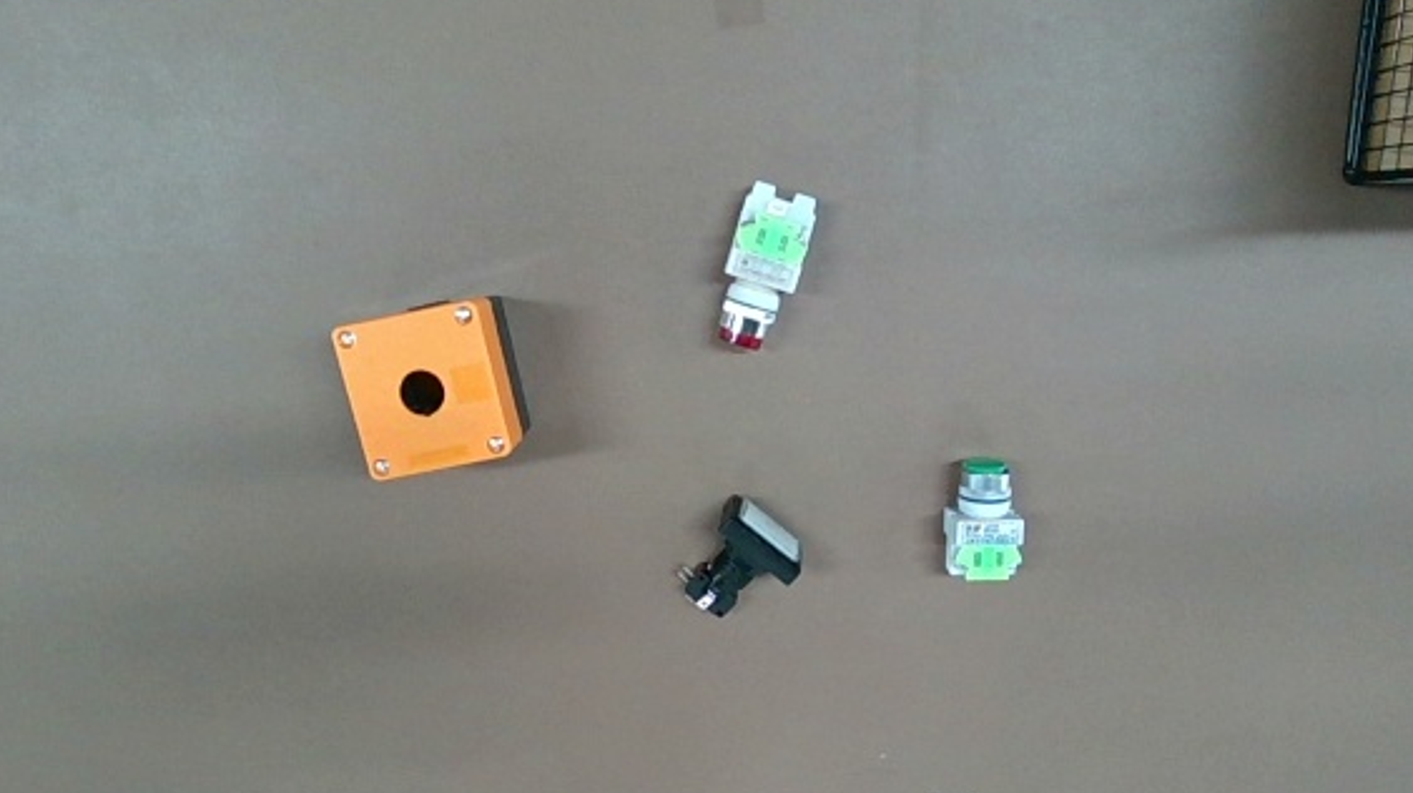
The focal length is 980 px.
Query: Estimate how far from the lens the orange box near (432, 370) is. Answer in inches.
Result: About 18.3 inches
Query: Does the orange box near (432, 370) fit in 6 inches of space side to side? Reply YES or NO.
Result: YES
